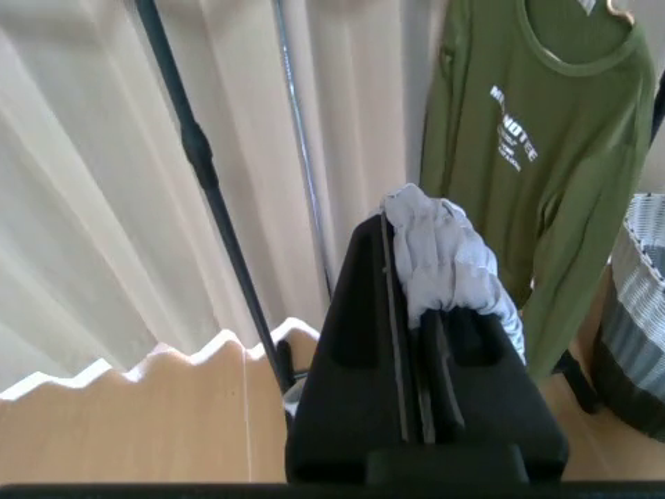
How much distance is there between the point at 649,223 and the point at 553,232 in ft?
2.06

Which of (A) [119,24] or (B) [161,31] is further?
(A) [119,24]

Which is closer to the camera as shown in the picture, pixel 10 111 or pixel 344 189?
pixel 10 111

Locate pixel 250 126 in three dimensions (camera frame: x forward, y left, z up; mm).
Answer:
(877, 157, 236)

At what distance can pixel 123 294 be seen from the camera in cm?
118.4

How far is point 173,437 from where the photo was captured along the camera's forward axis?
122.5 cm

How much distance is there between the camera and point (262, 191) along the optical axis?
3.306 ft

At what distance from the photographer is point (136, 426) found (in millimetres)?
1262

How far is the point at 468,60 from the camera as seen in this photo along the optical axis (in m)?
0.72

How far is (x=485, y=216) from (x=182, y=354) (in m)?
0.98

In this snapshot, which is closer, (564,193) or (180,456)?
(564,193)

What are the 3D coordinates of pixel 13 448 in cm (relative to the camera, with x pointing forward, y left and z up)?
(128.0, 86.4, -54.0)

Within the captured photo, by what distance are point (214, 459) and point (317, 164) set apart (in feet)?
2.62

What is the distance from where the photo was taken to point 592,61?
47.4cm

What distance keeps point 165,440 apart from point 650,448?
121.8 centimetres

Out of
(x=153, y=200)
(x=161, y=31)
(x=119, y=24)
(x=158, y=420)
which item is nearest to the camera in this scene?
(x=161, y=31)

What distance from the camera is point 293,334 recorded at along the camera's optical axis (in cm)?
138.4

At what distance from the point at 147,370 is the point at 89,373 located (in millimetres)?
170

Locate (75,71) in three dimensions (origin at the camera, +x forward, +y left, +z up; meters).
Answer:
(0.741, 0.406, 0.283)

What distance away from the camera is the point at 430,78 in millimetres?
843

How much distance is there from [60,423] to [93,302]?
0.41 m

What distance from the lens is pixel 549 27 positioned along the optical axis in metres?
0.53

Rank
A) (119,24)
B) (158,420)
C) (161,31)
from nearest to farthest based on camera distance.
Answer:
1. (161,31)
2. (119,24)
3. (158,420)
